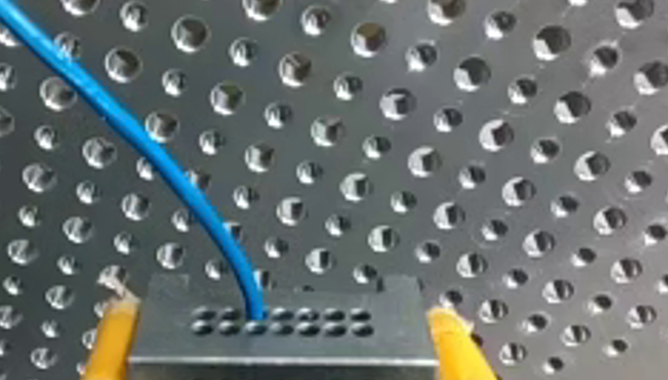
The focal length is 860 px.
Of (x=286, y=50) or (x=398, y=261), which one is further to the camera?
(x=398, y=261)

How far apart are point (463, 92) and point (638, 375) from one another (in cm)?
12.4

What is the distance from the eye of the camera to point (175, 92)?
0.224 m

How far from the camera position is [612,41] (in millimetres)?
220

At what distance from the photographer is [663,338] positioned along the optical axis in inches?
10.98

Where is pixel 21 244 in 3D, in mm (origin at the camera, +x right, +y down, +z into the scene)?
(-95, 16, 255)

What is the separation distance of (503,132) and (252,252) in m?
0.080

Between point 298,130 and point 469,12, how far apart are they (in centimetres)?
5.3

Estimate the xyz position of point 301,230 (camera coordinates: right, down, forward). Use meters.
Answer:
(-0.010, 0.012, 0.250)

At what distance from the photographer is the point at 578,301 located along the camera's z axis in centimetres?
26.9

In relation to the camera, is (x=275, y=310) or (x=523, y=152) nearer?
(x=275, y=310)

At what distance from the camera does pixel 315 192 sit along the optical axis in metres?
0.243

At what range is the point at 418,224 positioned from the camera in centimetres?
25.0

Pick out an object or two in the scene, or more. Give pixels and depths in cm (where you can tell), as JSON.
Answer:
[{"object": "grey connector", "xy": [278, 335], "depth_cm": 11.3}, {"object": "blue cable", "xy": [75, 70]}]

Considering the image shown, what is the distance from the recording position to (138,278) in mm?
259

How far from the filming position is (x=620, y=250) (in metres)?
0.258

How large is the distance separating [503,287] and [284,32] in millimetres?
106
